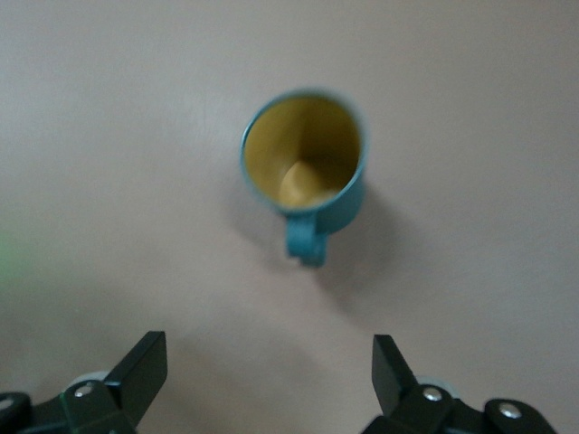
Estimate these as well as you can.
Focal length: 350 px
Compute the displacement from the fingertips to the cup at (304, 154) in the end-effector frame. Answer in inches.
0.8 inches to the right, then 4.3 inches up, then 6.2 inches forward.

